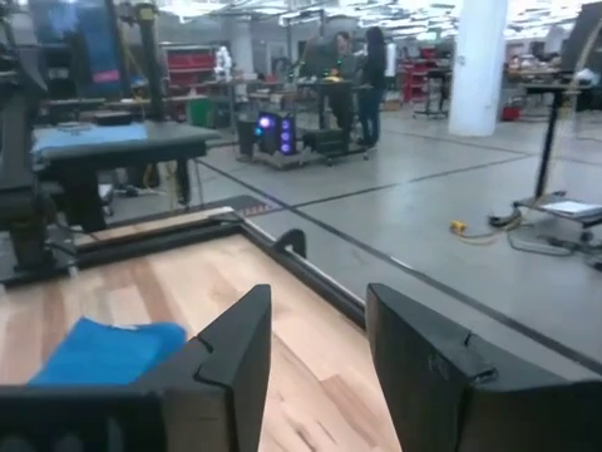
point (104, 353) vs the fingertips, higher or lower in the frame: Lower.
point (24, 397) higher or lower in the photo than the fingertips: Lower.
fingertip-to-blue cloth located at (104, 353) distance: 434 mm.
